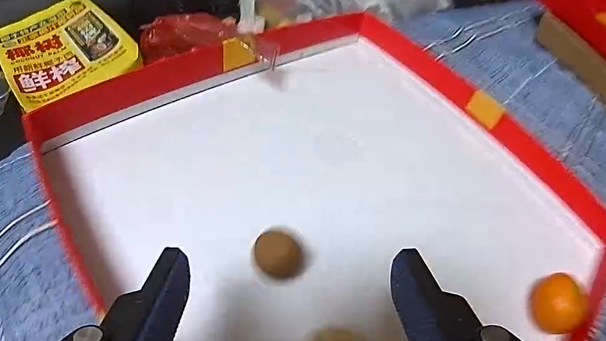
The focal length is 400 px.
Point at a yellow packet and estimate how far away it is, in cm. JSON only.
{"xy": [64, 58], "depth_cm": 62.4}
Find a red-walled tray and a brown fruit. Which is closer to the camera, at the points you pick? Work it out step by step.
Red-walled tray: at (534, 143), depth ~ 23.6 cm
Brown fruit: at (278, 256), depth ~ 15.6 cm
Comparison: 15.6 < 23.6
Answer: brown fruit
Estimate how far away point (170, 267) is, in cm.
9.9
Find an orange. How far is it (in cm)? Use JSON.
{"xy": [559, 303], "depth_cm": 15.6}
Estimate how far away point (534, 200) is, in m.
0.232
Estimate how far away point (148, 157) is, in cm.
20.3
